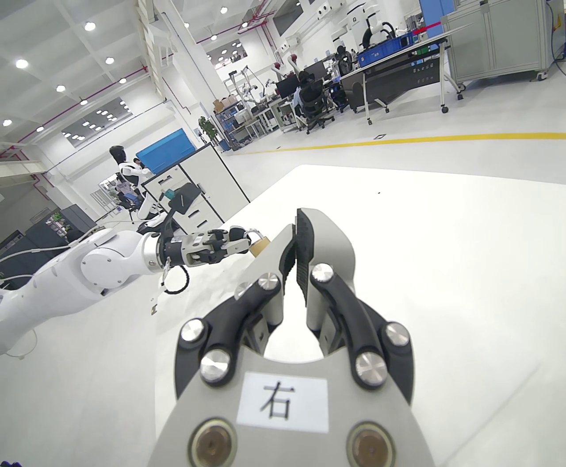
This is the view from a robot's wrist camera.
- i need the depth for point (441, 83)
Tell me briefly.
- Roughly 1.98 m from the viewpoint.
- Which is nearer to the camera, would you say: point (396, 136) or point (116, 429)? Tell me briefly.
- Looks like point (116, 429).
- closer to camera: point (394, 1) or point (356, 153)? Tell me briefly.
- Point (356, 153) is in front.
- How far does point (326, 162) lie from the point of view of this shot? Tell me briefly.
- 2.71 m, roughly.
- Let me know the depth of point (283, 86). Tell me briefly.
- I'd estimate 4.19 m.
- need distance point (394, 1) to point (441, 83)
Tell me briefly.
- I'd say 3.92 m.
